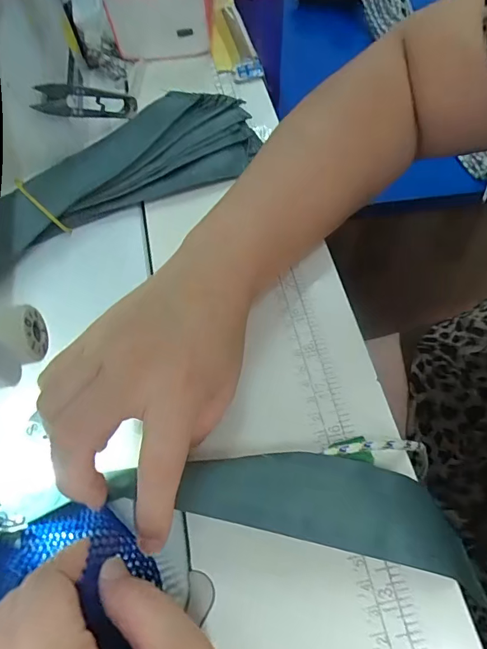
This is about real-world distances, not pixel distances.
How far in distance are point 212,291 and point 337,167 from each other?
12.8 cm

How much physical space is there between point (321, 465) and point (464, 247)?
1.668ft

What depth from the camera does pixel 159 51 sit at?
0.432 meters

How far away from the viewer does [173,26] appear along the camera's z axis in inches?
16.13

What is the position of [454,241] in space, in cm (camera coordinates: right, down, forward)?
(28.9, -11.4, 59.1)

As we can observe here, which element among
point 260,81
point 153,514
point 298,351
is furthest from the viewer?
point 260,81

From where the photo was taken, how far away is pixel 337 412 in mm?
237

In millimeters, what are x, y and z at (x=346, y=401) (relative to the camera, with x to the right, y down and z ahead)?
(57, 43, 240)

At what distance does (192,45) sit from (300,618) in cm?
47.4

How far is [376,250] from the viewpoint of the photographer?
611 mm

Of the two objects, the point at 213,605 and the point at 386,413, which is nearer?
the point at 213,605

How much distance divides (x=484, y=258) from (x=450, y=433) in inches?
13.27

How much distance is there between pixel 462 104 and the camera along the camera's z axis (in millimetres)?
256

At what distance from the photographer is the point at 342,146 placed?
0.276 meters

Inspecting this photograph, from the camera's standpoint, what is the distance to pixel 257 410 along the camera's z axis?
239 millimetres

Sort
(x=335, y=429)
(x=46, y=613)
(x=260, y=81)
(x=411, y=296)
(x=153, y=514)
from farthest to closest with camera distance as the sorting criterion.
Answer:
(x=411, y=296), (x=260, y=81), (x=335, y=429), (x=153, y=514), (x=46, y=613)

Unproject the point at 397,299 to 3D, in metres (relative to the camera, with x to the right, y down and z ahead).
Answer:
(0.246, -0.040, 0.690)

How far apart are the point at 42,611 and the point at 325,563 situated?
0.122m

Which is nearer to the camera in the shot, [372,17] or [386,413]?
[386,413]

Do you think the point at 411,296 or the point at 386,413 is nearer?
the point at 386,413

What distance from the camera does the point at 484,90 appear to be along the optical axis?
0.243m

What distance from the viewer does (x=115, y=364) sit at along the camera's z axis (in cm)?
18.9

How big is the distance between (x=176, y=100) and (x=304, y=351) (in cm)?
25.3
